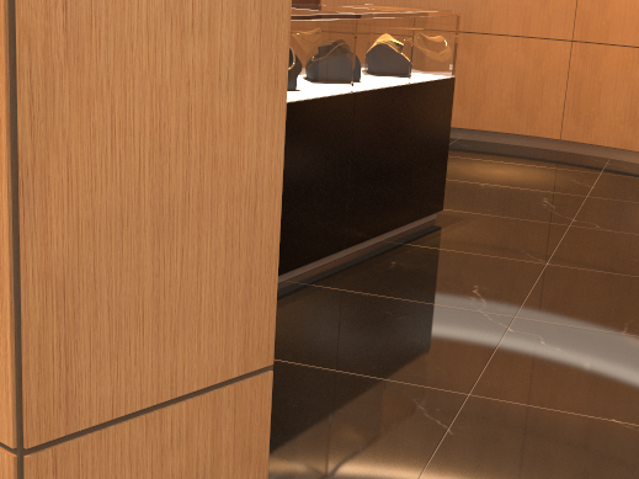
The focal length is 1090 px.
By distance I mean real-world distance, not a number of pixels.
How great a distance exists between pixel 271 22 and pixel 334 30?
3841mm

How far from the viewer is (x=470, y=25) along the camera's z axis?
951 cm

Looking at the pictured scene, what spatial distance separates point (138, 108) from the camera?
1.19m

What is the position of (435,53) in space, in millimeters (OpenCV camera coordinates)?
(645, -1034, 6126)

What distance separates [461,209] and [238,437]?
18.3 ft

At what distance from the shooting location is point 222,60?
1.27m

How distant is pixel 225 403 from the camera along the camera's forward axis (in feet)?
4.58

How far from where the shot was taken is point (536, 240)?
6.22 meters

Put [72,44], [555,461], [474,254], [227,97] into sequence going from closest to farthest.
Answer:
[72,44]
[227,97]
[555,461]
[474,254]

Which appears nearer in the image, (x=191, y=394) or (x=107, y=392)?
(x=107, y=392)

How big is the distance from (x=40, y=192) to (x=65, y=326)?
0.15m

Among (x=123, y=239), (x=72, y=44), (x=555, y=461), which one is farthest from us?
(x=555, y=461)

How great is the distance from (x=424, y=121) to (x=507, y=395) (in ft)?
8.37

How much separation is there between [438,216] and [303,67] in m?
2.05

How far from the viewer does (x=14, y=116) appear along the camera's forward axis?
1.08 m

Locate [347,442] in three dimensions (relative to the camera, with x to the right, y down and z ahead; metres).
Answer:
(0.09, 0.64, 3.44)

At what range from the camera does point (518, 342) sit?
14.7ft

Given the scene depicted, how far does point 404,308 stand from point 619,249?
6.12 feet

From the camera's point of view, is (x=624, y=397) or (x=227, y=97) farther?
(x=624, y=397)

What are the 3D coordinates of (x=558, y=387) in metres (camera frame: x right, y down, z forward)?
(0.88, 0.55, 4.01)

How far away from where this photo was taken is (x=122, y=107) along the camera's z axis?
117 centimetres

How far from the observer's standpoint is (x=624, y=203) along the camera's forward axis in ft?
24.3
